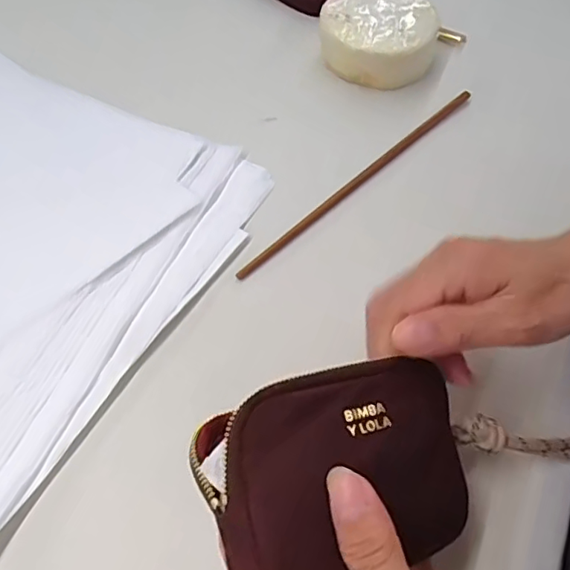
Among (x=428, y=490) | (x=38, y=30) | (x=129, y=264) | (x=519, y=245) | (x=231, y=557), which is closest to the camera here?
(x=231, y=557)

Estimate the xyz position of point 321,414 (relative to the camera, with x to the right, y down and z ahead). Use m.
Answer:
(0.016, 0.052, 0.228)

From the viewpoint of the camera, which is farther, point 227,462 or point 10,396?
point 10,396

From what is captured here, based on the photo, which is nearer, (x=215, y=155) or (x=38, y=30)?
(x=215, y=155)

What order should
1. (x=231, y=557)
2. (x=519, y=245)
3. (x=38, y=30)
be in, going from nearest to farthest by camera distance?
(x=231, y=557) → (x=519, y=245) → (x=38, y=30)

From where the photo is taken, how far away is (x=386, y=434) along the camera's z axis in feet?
0.772

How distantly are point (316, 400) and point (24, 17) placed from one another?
67.3 cm

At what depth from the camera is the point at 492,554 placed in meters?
0.295

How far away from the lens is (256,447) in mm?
216

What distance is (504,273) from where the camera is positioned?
24.5cm

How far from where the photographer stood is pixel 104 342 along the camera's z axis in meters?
0.338

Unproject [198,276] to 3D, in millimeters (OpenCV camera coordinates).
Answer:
(-53, -6, 362)

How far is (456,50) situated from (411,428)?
14.67 inches

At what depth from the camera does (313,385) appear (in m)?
0.232

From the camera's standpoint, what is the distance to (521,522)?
0.297m

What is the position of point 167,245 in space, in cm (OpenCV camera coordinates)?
(-7.4, -2.6, 36.9)

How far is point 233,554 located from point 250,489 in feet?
0.078

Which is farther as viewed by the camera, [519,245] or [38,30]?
[38,30]

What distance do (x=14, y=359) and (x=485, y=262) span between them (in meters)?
0.255

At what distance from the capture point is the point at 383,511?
20.6 centimetres

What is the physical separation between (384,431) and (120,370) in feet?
0.532

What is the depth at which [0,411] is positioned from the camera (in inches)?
12.28

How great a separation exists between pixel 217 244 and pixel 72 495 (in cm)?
16.6
